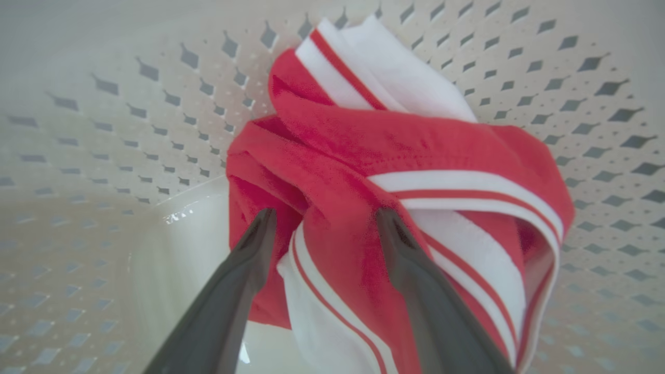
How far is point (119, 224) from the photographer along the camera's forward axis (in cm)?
14.2

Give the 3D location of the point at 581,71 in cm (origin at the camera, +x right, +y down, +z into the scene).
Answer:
(9.7, -5.0, 9.3)

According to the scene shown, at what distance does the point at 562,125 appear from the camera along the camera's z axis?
0.11 m

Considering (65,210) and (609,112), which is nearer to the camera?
(609,112)

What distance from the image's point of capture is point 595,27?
81 mm

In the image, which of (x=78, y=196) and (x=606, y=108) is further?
(x=78, y=196)

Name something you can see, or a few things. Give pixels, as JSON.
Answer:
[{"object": "red fabric", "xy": [374, 155]}, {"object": "basket wall", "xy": [130, 130]}]

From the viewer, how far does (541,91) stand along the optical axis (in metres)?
0.11

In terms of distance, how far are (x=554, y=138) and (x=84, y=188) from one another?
0.22 m

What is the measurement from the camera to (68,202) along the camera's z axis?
11.6 cm

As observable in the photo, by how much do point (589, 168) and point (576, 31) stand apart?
0.06m

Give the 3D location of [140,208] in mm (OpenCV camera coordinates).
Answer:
(-114, 5, 147)

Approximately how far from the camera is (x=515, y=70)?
0.11 meters

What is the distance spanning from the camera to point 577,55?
90 mm

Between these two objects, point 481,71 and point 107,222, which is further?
point 107,222

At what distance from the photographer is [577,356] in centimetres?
12.2

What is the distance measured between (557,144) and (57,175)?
0.727 feet
